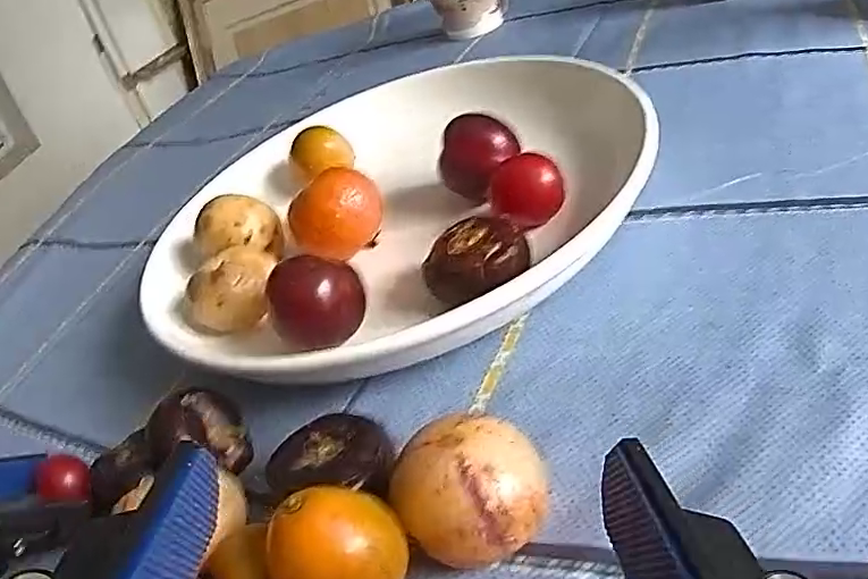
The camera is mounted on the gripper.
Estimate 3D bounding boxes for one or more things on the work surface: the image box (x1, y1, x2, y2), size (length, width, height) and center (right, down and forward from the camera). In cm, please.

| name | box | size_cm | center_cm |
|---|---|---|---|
| round beige fruit | [388, 413, 549, 569] | [3.9, 3.1, 3.3] | [1.2, 5.9, 18.3] |

